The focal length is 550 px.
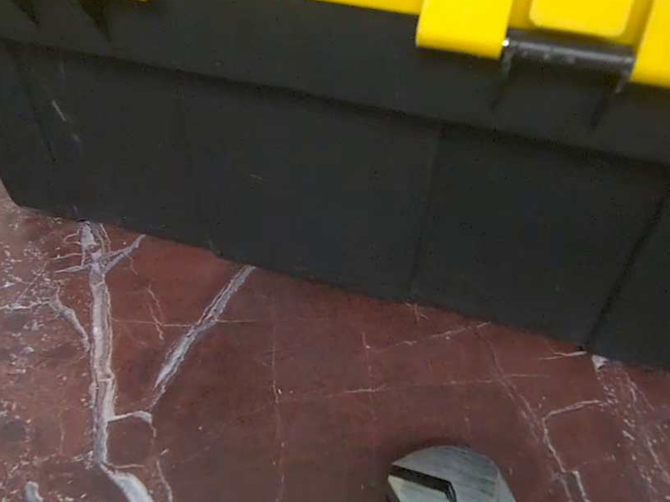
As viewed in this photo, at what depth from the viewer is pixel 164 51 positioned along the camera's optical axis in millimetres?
177

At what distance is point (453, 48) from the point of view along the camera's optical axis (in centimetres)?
14.3

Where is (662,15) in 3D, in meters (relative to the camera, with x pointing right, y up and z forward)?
(0.074, 0.049, 0.129)

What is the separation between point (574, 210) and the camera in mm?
182

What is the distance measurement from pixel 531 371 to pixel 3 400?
21.6 cm

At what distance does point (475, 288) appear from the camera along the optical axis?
0.746 ft

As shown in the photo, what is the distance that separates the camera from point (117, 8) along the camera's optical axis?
0.563ft

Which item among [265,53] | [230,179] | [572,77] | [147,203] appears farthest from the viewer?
[147,203]

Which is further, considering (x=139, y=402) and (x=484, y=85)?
(x=139, y=402)

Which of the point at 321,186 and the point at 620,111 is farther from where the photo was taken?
the point at 321,186

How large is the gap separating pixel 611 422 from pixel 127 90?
22.2 cm

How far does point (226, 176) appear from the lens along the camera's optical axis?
0.741 ft

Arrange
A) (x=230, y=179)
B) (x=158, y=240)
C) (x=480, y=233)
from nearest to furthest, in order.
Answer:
1. (x=480, y=233)
2. (x=230, y=179)
3. (x=158, y=240)

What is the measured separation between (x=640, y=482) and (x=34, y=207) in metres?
0.301

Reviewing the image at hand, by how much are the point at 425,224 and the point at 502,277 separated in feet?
0.125

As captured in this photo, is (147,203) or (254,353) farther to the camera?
(147,203)

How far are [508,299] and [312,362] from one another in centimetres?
8.5

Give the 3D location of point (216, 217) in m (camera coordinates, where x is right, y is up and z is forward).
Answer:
(-0.054, 0.013, 0.248)

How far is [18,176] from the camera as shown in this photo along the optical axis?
0.271m

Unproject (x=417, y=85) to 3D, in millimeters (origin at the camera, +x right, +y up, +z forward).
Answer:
(23, 44, 161)

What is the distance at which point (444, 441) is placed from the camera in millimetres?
209

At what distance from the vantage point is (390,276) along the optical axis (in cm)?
23.8

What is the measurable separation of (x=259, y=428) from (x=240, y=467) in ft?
0.052
